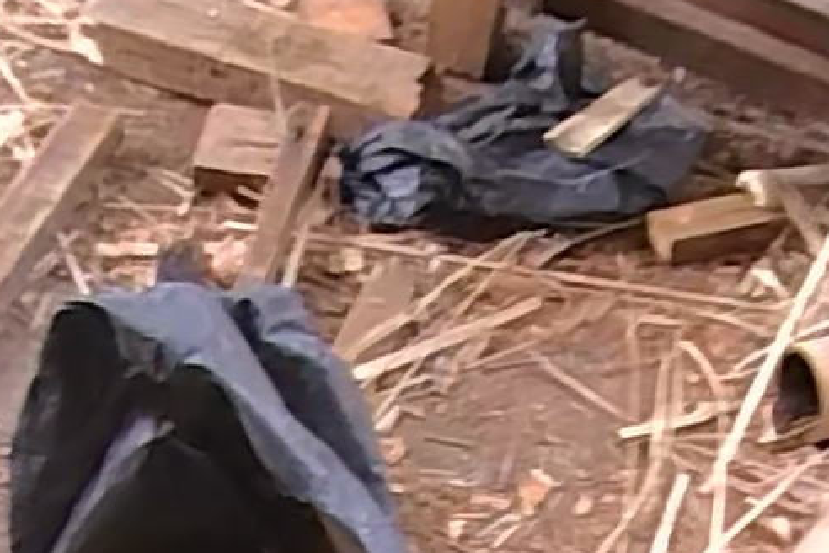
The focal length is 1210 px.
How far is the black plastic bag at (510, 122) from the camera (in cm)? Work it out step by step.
Endpoints: (340, 151), (707, 128)
Physical span ≈ 21.6 cm
Apparent span = √((707 − 340)² + (151 − 128)²) = 368 px
Depth = focal length × physical span / apparent span = 1210 × 21.6 / 368 = 71.0 cm
